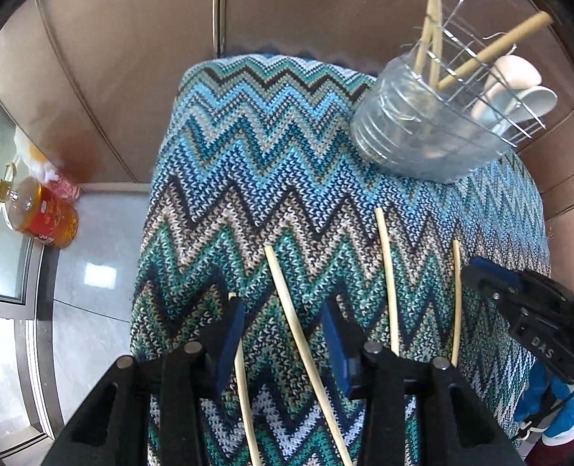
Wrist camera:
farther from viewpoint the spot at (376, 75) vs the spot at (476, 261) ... spot at (376, 75)
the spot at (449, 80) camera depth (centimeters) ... 9
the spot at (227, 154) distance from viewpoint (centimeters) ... 16
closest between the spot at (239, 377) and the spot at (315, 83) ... spot at (239, 377)
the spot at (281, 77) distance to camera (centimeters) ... 21
